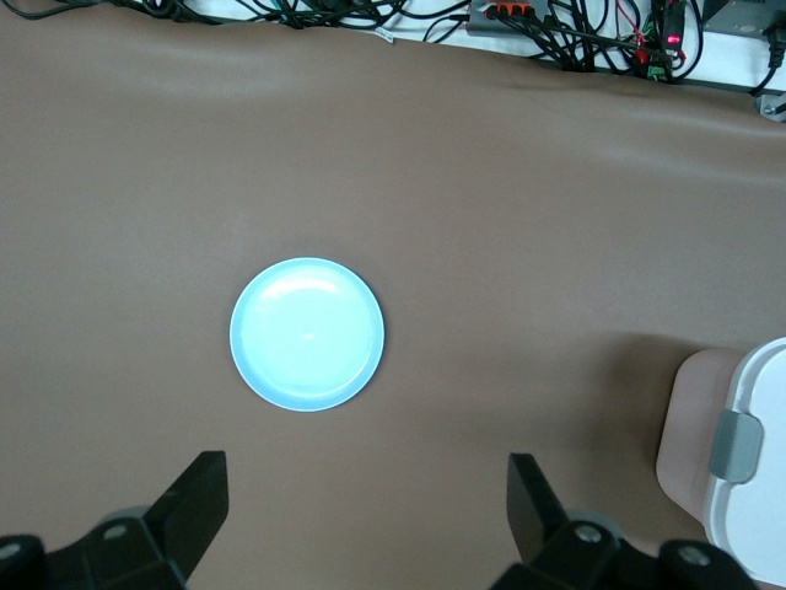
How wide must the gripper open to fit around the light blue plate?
18.8 centimeters
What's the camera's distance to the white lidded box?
44.7 centimeters
